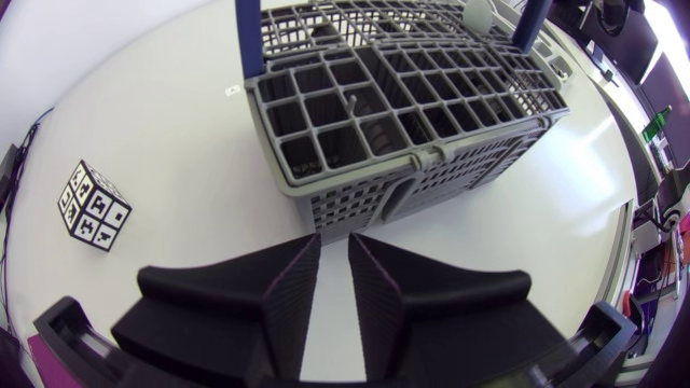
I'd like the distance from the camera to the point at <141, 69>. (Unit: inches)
Around 11.7 in.

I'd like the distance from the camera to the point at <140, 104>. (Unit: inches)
Around 10.2 in.

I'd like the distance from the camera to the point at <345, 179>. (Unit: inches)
Around 3.5 in.

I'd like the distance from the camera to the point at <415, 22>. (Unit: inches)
Around 5.9 in.

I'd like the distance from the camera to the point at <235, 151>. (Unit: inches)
Around 8.9 in.

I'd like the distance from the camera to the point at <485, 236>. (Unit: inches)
Around 7.7 in.

